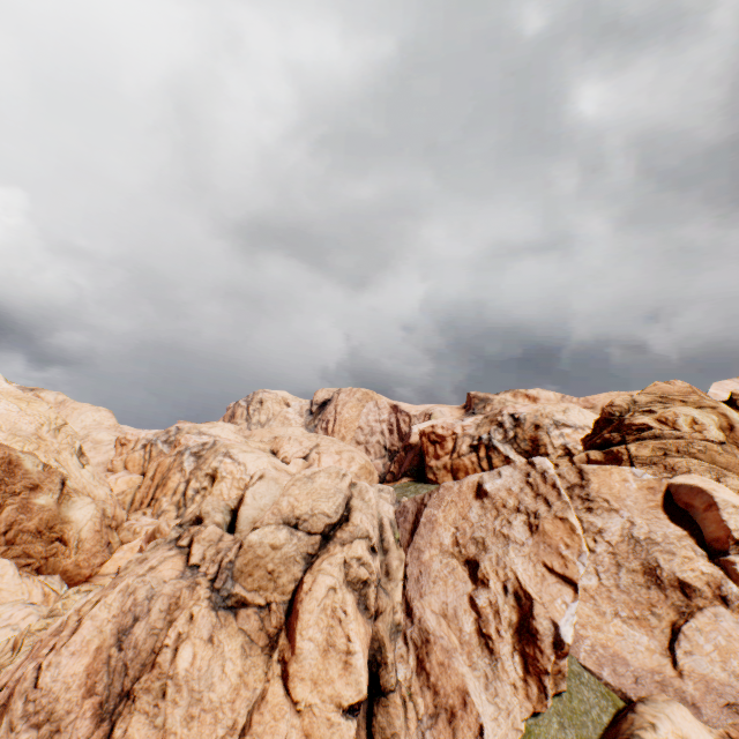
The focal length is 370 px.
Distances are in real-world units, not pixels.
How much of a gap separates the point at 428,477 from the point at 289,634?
6280cm

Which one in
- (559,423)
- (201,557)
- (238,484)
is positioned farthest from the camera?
(559,423)

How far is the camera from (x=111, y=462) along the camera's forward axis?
225 feet

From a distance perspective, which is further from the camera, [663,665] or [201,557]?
[201,557]

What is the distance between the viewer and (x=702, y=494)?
11094mm

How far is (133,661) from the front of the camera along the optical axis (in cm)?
976

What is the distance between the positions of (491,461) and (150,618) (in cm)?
5862

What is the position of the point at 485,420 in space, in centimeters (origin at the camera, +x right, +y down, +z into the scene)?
(2157, 955, 6869)

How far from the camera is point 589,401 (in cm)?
7900

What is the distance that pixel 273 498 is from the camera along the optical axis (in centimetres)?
1462

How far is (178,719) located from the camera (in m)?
8.48

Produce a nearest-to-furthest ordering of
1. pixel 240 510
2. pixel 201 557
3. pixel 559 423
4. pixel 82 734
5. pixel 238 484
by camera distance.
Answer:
1. pixel 82 734
2. pixel 201 557
3. pixel 240 510
4. pixel 238 484
5. pixel 559 423

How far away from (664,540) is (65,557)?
4221 cm

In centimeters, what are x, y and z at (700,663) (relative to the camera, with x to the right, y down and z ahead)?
(792, 703, 884)

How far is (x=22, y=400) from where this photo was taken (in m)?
39.5

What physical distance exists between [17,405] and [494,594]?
160 ft

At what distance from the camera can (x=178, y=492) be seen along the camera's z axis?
52719 mm

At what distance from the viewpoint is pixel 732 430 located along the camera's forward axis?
46.8 feet

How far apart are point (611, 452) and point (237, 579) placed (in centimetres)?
1484

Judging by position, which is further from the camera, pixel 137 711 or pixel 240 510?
pixel 240 510

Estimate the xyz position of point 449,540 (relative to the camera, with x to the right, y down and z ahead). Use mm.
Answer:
(2527, 5398, 11633)

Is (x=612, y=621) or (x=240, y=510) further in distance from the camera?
(x=240, y=510)

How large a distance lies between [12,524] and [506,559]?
36.5 metres
